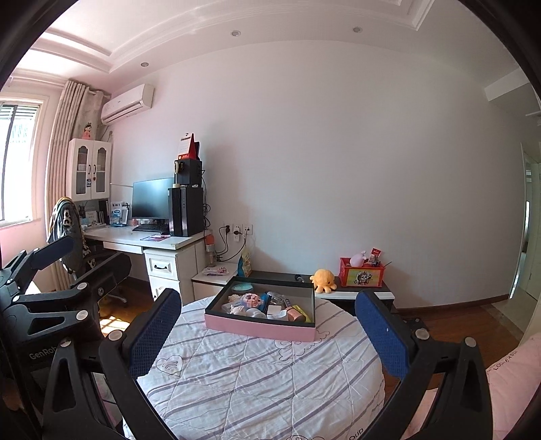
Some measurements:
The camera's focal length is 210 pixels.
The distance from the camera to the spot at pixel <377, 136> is 5 feet.
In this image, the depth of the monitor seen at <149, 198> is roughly 6 feet.
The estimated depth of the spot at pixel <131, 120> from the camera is 6 feet.
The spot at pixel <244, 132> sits 5 feet from the camera.
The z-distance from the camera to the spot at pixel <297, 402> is 1 foot.
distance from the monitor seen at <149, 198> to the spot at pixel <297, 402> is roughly 6 feet
